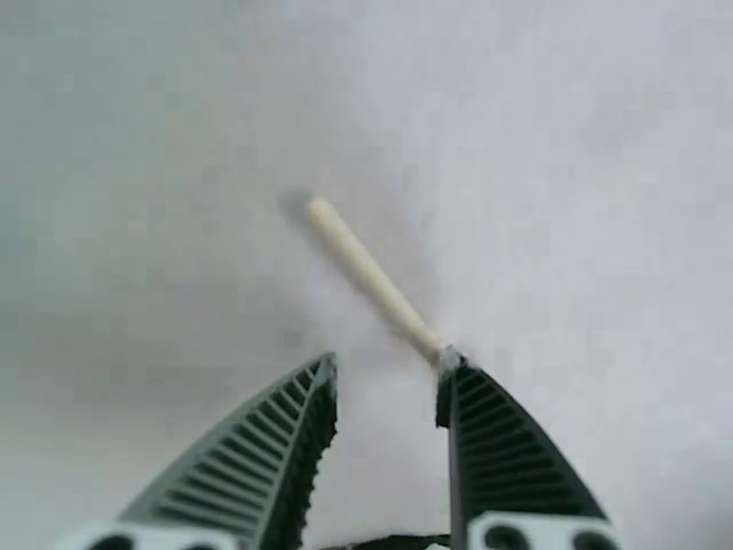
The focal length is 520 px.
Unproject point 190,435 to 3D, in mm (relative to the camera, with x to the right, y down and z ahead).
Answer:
(-54, 55, 172)

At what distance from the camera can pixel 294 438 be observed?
0.101 meters

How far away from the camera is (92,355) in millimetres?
149

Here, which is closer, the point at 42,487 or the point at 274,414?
the point at 274,414

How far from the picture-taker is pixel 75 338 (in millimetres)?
145

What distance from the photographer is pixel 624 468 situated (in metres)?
0.197

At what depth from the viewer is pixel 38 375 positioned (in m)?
0.151

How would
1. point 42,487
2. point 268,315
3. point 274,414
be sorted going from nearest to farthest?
point 274,414 < point 268,315 < point 42,487

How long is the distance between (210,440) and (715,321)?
0.483 feet

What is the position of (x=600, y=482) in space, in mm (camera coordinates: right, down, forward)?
(95, 83, 202)

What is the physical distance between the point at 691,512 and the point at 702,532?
0.075 feet

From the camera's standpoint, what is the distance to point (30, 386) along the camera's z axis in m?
0.154

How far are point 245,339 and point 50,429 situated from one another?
0.073 meters

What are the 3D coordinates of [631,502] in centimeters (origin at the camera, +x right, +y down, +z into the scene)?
(11.3, 9.5, 21.3)

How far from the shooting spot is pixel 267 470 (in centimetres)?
9.3

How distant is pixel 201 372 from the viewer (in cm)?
15.6

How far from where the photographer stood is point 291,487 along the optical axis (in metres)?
0.093

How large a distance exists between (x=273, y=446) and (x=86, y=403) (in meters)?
0.092

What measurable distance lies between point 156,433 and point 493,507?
124 millimetres

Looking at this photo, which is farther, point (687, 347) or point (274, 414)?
point (687, 347)

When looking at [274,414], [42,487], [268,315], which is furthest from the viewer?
[42,487]

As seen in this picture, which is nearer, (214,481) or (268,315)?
(214,481)
